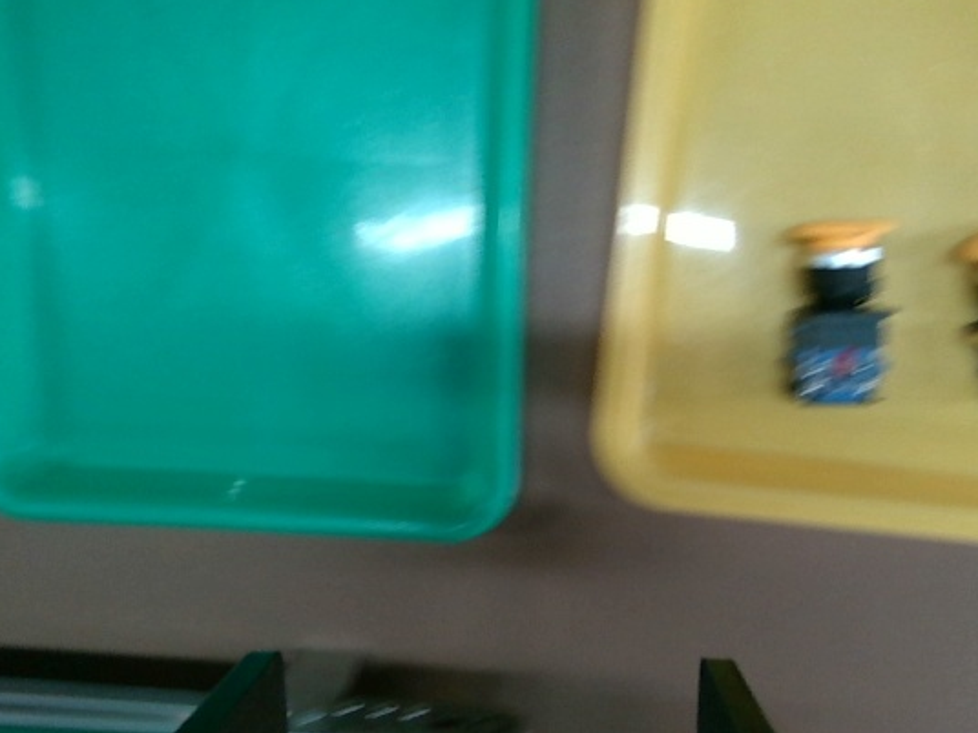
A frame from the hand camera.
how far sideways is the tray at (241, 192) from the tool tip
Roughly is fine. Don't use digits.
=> Twelve centimetres left.
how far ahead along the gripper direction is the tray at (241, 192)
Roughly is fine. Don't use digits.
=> Seventeen centimetres.
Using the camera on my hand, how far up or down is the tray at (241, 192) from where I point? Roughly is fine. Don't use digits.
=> Fourteen centimetres up.
